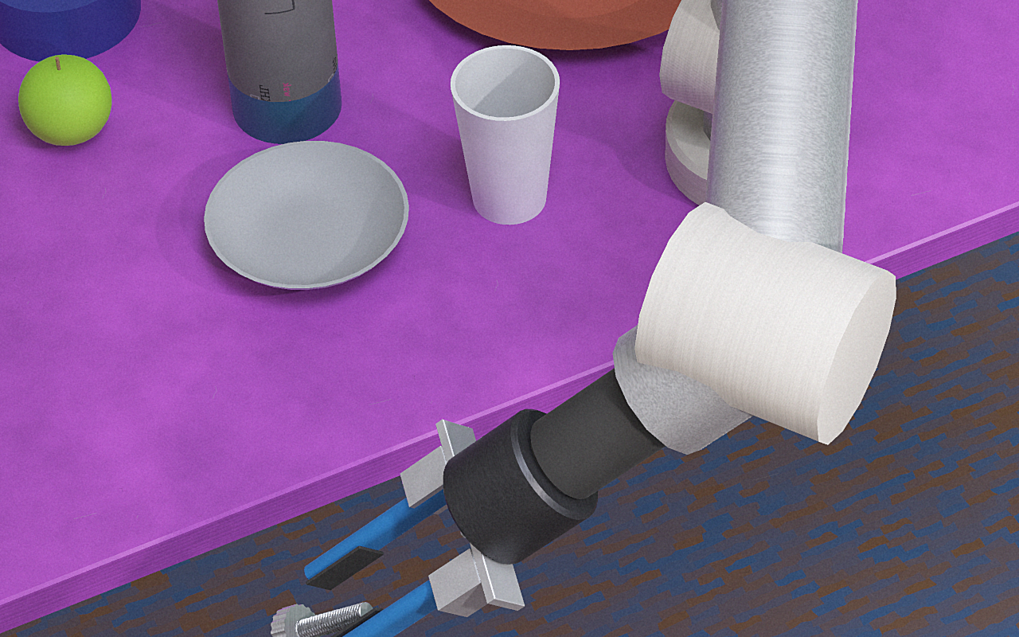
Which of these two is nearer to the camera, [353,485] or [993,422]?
[353,485]

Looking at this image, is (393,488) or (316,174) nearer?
(316,174)

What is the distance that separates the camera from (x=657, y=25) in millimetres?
2001

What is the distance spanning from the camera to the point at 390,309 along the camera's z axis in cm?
185.5

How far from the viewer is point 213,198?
6.201ft

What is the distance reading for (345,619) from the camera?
152.7 cm

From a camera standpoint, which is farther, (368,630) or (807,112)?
(368,630)

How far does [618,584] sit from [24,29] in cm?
96.9

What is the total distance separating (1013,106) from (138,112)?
0.604 metres

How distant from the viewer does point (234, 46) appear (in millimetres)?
1907

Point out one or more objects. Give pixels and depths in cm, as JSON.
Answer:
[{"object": "cup", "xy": [506, 129], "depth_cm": 182.3}]

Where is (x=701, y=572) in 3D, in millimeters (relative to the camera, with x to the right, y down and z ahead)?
(184, 244, 2738)

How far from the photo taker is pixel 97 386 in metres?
1.818

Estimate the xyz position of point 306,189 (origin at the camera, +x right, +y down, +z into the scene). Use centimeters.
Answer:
(-13.6, -8.6, 192.1)

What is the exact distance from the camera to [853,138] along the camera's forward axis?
1.948 m

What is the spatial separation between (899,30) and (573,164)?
0.868ft

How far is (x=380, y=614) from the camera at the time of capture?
1504mm

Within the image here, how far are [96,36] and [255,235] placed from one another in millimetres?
221
